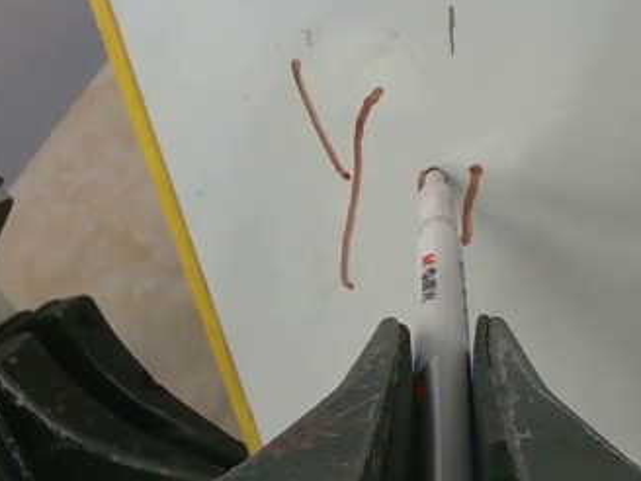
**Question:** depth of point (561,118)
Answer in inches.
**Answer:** 7 in.

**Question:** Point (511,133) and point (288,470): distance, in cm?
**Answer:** 13 cm.

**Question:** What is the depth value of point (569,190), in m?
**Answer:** 0.19 m.

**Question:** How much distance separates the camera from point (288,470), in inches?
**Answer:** 3 in.

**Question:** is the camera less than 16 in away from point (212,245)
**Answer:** Yes.

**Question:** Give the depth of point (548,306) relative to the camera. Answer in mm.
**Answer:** 210 mm.

